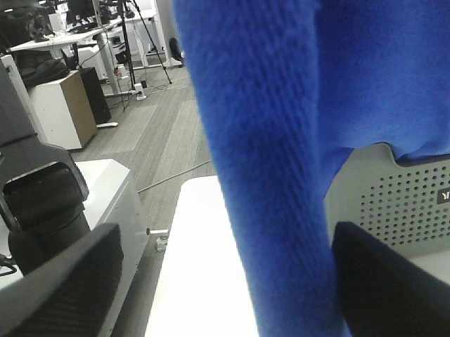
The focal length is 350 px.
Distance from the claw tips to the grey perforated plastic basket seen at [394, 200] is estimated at 13.5 in.
